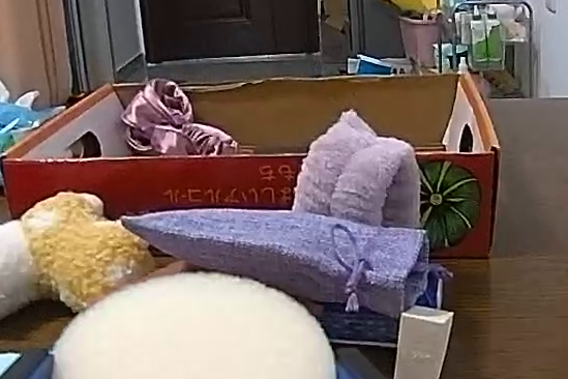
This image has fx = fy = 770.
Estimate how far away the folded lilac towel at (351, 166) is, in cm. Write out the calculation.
Physical span ≈ 6.5 cm
Endpoints: (303, 158), (419, 178)
Span in pixels = sqrt((419 - 303)^2 + (178 - 158)^2) = 118 px
Distance from the camera = focal length * physical span / span in pixels = 770 * 6.5 / 118 = 42.4 cm
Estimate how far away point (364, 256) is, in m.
0.345
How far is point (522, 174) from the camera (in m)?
0.596
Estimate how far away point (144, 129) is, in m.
0.678
